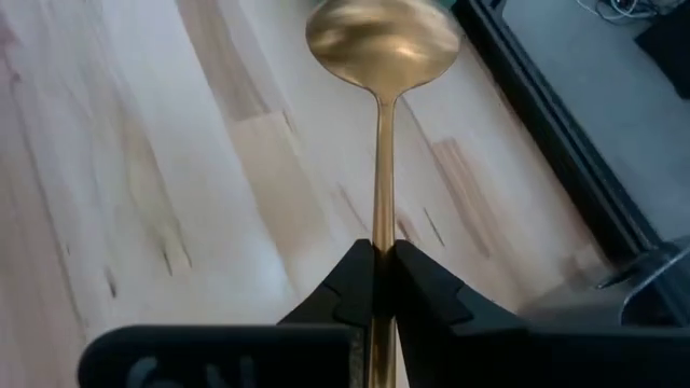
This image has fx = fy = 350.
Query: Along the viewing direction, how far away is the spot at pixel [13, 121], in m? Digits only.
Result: 0.187
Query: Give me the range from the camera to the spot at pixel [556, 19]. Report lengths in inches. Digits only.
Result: 74.5
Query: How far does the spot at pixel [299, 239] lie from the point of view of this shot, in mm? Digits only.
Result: 207
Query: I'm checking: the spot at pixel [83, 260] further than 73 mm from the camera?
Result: yes
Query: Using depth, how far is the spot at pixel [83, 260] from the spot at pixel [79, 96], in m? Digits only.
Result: 0.097
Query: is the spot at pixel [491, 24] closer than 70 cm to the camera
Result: yes
